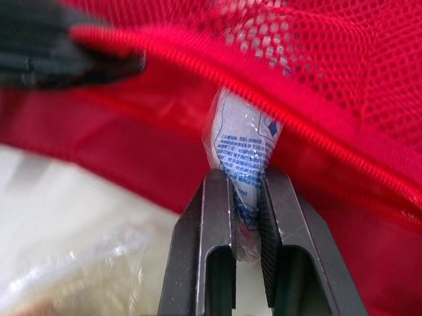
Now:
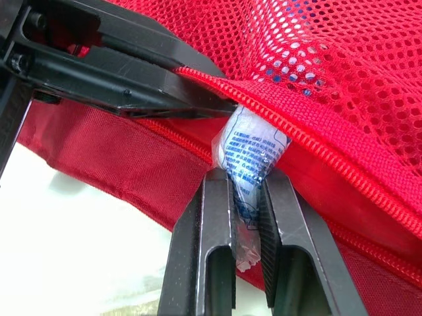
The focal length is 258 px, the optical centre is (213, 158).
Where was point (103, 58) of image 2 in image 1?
out of view
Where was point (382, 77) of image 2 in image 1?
moved
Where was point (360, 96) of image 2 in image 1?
moved
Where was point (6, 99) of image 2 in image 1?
out of view
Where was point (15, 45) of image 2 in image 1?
moved
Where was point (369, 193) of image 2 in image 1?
moved
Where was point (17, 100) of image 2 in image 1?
moved
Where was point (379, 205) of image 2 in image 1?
moved
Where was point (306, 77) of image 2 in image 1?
moved
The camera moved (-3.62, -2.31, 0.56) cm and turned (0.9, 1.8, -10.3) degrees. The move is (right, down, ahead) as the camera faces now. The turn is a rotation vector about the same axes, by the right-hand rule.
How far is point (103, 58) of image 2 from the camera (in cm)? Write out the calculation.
In image 1: out of view, so can't triangulate
Depth by eye ≈ 7.7 cm
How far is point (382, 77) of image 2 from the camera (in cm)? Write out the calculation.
In image 1: it moved, so can't triangulate
Depth by eye ≈ 9.1 cm
